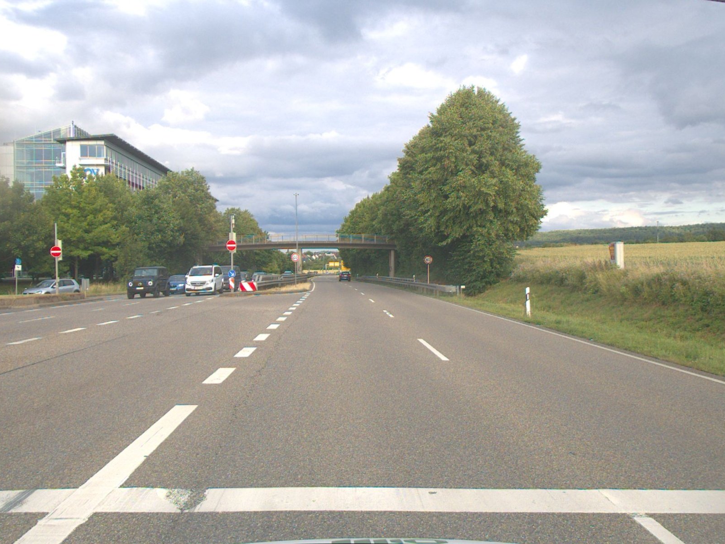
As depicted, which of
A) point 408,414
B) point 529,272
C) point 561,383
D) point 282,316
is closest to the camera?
point 408,414

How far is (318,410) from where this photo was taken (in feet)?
26.4

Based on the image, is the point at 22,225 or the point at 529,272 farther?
the point at 22,225

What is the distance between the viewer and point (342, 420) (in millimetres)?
7551

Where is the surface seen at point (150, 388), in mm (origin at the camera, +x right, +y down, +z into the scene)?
(-2754, 1445, 9460)

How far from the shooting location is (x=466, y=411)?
807cm

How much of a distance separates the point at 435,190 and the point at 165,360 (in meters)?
37.1

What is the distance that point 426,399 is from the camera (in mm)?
8835

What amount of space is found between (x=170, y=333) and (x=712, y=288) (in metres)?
14.9

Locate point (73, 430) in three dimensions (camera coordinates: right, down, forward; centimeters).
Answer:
(-278, 145, 699)

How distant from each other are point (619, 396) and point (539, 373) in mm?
2036

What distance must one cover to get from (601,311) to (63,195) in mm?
64067

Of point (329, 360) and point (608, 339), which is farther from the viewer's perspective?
point (608, 339)

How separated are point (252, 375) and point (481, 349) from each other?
5.74 meters

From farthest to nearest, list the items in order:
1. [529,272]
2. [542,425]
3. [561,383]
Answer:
[529,272], [561,383], [542,425]

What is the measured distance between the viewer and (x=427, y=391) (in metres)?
9.39

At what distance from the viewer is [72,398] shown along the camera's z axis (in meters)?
8.64

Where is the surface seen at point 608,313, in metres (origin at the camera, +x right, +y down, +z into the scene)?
(8.71, 1.42, 26.08)

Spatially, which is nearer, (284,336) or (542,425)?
(542,425)

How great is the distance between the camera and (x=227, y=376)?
1045cm

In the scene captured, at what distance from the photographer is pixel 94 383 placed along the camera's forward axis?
9829mm

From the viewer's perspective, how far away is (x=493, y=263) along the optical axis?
155 feet

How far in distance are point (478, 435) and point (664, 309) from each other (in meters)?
18.0
